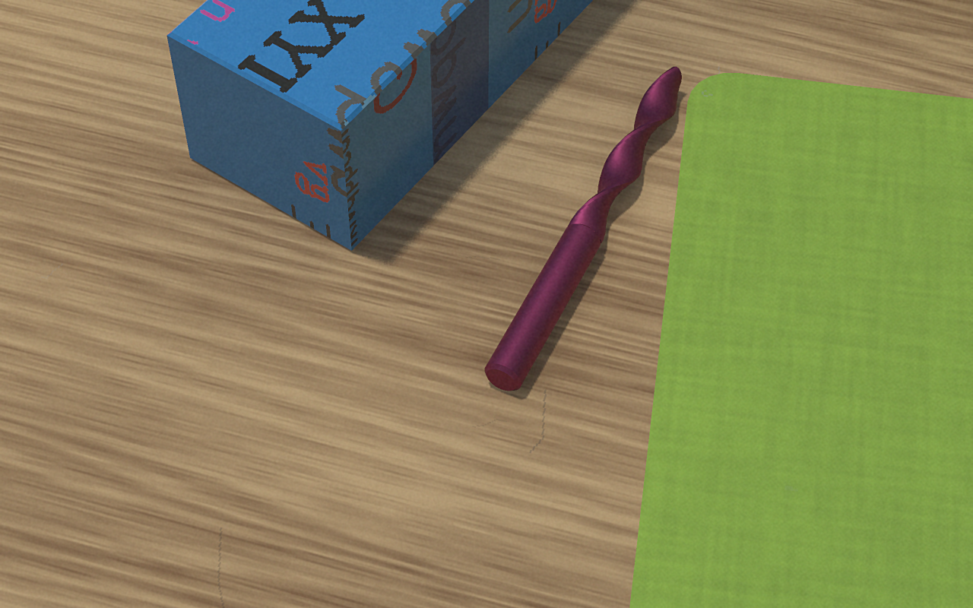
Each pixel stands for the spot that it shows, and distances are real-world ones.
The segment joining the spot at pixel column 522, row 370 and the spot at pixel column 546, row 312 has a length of 0.6 inches.
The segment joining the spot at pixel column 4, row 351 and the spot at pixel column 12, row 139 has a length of 2.4 inches.
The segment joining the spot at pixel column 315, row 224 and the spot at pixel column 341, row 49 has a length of 1.7 inches.
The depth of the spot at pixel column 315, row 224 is 16.0 inches.
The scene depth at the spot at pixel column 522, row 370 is 14.9 inches.
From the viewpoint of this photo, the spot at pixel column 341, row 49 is 15.1 inches away.
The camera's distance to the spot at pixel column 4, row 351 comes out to 15.3 inches.
